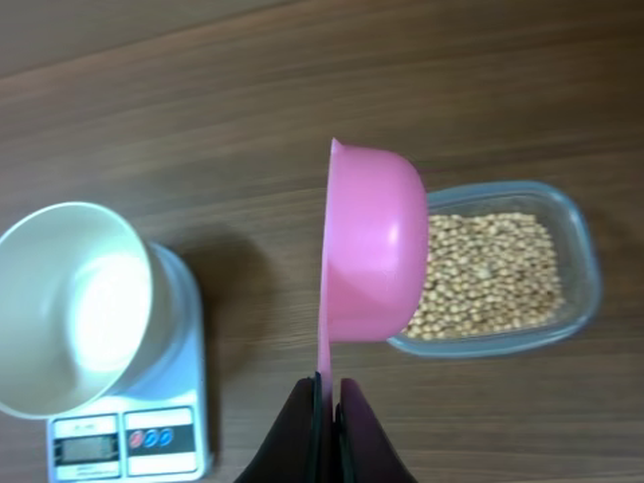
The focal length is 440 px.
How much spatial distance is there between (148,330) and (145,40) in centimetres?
38.2

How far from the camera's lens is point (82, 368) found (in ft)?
1.279

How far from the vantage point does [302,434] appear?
0.068 metres

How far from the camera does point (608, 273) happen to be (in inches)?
13.98

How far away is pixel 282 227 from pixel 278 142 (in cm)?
9.2

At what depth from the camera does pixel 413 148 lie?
420 millimetres

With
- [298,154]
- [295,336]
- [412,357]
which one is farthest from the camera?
[298,154]

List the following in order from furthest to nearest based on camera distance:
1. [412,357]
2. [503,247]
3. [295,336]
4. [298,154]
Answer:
[298,154] > [295,336] > [412,357] > [503,247]

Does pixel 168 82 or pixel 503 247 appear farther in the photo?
pixel 168 82

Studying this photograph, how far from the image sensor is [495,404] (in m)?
0.348

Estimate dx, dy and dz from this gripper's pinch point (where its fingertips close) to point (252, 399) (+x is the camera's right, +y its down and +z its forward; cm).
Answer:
(-6.3, 10.6, 29.5)

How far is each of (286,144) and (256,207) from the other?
0.239ft

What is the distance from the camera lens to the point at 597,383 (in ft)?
1.103

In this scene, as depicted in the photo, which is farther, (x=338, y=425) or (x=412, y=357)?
(x=412, y=357)

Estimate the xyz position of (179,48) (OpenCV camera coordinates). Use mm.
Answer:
(-169, -228, 514)

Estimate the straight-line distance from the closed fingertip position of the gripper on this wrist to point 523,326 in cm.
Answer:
27.1

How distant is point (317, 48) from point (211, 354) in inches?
13.27

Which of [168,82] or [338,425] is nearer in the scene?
[338,425]

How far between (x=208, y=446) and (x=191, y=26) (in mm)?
460

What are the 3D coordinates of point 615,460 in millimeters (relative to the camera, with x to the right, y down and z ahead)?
(221, 165, 321)

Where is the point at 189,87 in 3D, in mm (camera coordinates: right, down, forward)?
(-150, -175, 495)

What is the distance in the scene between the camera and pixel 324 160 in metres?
0.436

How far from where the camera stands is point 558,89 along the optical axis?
40.5cm

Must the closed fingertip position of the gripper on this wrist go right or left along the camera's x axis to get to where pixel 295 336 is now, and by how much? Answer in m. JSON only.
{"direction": "left", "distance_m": 0.025}

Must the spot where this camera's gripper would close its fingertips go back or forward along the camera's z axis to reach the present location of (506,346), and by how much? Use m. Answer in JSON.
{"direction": "forward", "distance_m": 0.198}

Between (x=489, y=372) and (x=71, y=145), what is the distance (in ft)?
1.664

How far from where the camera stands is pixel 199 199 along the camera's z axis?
0.454 meters
